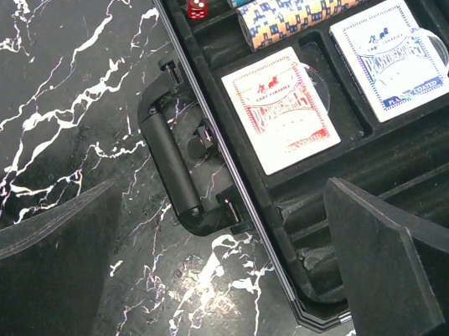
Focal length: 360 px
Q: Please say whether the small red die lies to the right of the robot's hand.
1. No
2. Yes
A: 1
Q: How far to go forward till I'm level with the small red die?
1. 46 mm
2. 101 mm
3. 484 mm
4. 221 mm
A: 4
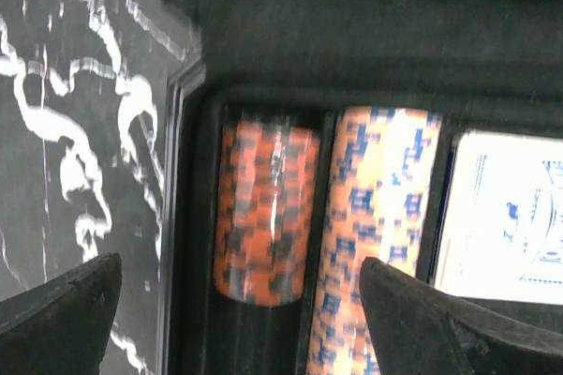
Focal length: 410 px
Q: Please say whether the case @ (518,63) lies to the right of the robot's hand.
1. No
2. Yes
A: 2
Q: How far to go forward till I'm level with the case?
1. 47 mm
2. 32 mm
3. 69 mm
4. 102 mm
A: 2
